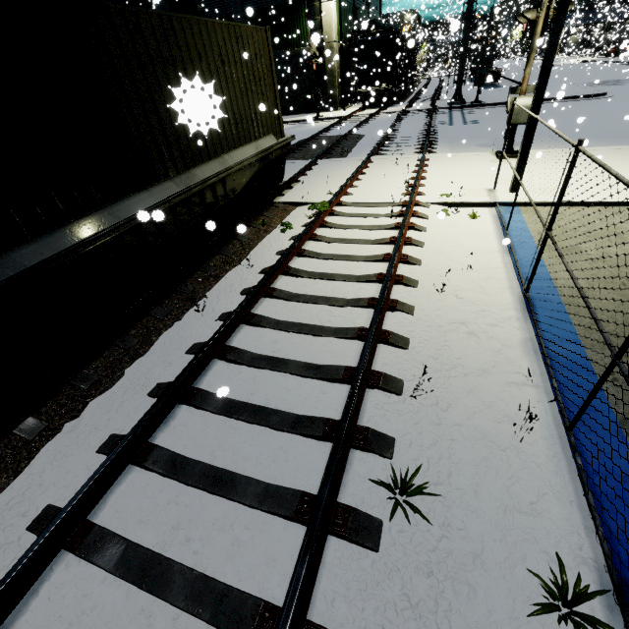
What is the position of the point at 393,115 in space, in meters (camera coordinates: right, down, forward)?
(5.85, -14.72, 23.27)

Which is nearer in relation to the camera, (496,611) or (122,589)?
(496,611)

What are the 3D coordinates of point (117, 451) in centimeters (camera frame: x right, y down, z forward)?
(-193, 134, 308)

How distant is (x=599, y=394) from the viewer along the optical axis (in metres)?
3.42

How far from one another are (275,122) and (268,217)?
3185 millimetres

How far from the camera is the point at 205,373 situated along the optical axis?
4.16 m

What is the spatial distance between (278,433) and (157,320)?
328cm

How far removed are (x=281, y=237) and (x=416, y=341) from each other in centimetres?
458

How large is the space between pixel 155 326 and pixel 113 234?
5.11 ft

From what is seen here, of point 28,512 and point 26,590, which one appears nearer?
point 26,590

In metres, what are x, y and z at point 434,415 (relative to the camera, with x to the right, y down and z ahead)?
(1.31, 1.09, 3.41)

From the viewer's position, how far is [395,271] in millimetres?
5531

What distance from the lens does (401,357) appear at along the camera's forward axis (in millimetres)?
4047

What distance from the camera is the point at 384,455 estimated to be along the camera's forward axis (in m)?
3.02

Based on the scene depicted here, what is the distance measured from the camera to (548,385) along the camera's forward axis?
11.8ft

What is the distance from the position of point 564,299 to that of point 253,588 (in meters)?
5.37

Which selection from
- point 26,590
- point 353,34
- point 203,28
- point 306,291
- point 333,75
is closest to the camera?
point 26,590

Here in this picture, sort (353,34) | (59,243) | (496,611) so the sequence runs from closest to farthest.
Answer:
(496,611), (59,243), (353,34)

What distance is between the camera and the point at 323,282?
574 centimetres

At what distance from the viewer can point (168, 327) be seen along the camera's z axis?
5266 mm

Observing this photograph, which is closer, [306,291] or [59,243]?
[59,243]

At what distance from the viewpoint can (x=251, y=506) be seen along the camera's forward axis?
279 cm

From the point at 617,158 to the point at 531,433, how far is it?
36.1ft
